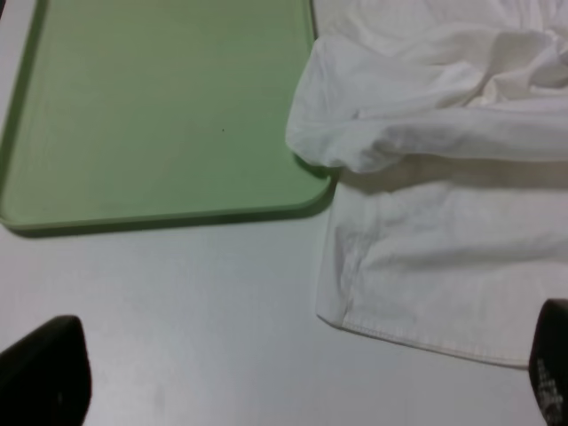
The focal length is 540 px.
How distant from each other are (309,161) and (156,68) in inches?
7.11

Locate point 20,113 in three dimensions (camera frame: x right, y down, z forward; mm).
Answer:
(-228, -84, 473)

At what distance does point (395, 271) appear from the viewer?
1.267 ft

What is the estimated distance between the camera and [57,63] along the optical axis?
50.2 cm

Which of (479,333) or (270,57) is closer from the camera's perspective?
(479,333)

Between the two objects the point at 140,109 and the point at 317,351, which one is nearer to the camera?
the point at 317,351

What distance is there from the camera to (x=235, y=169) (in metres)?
0.431

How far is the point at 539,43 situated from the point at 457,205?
0.150 m

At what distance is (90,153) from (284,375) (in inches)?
9.48

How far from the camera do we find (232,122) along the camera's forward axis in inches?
17.98

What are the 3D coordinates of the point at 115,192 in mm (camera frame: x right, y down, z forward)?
(-132, -14, 427)

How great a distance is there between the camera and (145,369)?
14.06 inches

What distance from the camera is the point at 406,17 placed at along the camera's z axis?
0.516 m

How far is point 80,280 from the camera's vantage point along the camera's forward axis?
39.4 centimetres

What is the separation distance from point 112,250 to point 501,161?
1.001 feet

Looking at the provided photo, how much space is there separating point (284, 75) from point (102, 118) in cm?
16.2

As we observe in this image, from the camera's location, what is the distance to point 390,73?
1.539 feet

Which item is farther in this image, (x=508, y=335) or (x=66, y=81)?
(x=66, y=81)

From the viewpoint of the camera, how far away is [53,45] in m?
0.515

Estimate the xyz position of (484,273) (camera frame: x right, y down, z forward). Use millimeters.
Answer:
(141, 45, 384)

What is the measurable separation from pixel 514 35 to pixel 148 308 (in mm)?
349
